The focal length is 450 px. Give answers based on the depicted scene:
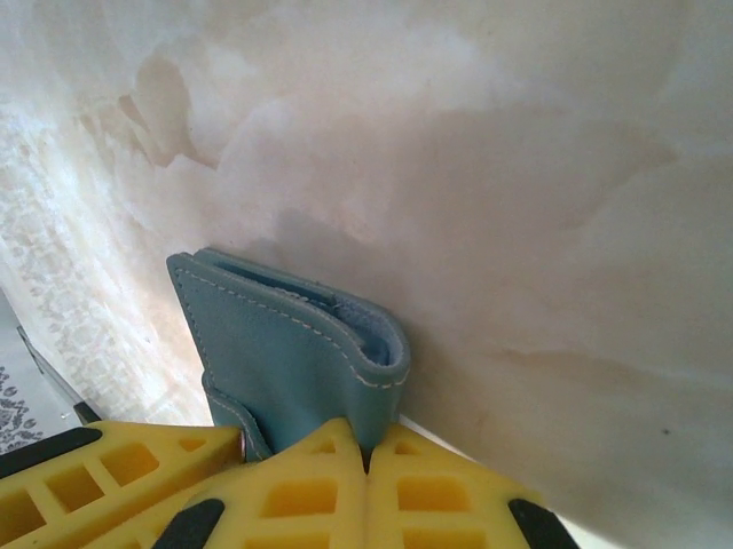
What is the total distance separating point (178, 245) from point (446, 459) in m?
0.109

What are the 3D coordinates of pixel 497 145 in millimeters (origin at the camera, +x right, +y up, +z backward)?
(18, 18, -61)

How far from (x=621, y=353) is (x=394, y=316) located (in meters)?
0.041

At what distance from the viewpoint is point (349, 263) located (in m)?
0.092

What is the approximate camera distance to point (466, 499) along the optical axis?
0.067 m

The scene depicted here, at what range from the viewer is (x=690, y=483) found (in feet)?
0.207

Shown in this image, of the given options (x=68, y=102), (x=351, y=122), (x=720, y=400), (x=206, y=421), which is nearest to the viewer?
(x=720, y=400)

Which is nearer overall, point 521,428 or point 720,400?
point 720,400

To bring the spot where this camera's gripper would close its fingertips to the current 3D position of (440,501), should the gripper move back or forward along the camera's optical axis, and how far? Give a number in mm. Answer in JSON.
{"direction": "back", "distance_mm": 22}

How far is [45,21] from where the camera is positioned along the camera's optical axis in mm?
139

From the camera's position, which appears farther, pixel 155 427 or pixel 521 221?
pixel 155 427

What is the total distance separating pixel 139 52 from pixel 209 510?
10.7 cm

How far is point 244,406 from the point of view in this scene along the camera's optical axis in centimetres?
12.3

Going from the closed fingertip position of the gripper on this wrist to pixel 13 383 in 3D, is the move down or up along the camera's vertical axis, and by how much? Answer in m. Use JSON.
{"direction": "down", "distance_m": 0.088}

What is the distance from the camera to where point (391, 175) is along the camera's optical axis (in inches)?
2.97

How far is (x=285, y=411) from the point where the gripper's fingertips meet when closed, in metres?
0.025

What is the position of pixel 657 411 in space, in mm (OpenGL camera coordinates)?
(40, -18, -62)

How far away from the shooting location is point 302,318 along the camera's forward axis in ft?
0.292

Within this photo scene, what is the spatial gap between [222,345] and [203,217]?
3.6 centimetres

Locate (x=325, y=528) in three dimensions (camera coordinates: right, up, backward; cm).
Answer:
(-0.5, -3.2, -5.7)

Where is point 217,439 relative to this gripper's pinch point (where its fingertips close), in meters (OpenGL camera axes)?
(-0.039, -0.006, -0.023)

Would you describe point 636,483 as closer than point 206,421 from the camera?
Yes

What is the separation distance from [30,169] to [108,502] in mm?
201

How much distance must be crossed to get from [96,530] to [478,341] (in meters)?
0.086

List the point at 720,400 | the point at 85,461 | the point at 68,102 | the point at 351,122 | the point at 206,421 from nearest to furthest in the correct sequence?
the point at 720,400 < the point at 351,122 < the point at 85,461 < the point at 68,102 < the point at 206,421

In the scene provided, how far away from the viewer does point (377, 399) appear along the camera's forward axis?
78 millimetres

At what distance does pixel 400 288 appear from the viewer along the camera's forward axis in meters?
0.085
